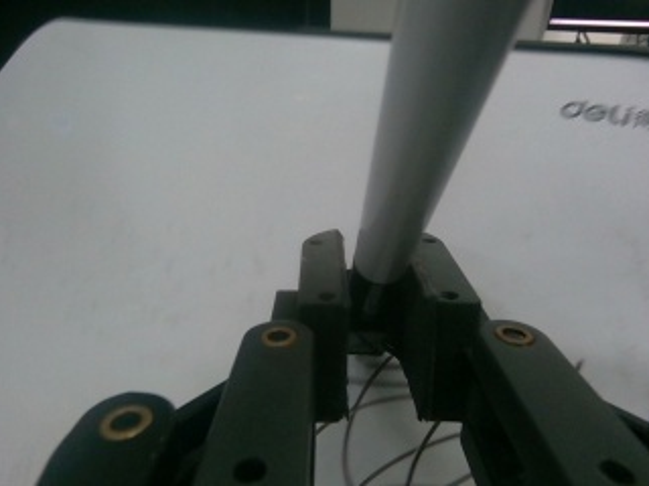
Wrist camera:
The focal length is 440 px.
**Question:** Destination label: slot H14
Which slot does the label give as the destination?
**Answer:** Slot H14

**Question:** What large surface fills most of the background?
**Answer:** A white board

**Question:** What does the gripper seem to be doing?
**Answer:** It seems to be holding a grey cylindrical object in front of a white board.

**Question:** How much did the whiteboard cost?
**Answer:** Can't tell from the photo

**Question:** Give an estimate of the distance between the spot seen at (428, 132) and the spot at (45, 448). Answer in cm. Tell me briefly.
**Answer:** About 16.5 centimeters apart.

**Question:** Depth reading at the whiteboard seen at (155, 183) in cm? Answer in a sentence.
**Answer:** I'd estimate 18.3 centimeters.

